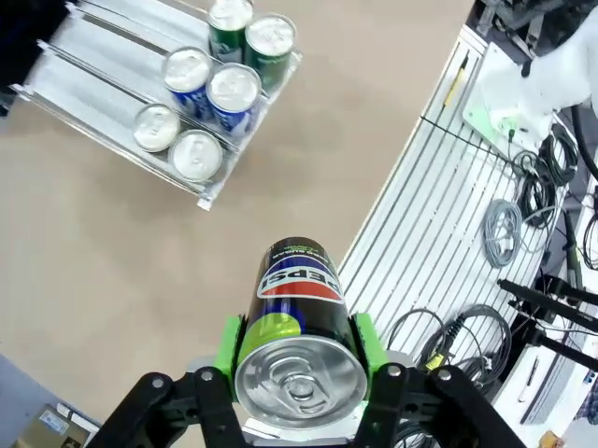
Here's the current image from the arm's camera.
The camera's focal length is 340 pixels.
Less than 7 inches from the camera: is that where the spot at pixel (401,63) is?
no

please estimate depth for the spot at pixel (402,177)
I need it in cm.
62.5 centimetres

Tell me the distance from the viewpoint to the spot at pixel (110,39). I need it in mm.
393 millimetres

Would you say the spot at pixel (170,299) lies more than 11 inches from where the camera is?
yes

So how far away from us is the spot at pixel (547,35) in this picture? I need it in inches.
57.2 inches

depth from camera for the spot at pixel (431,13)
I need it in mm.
477 millimetres

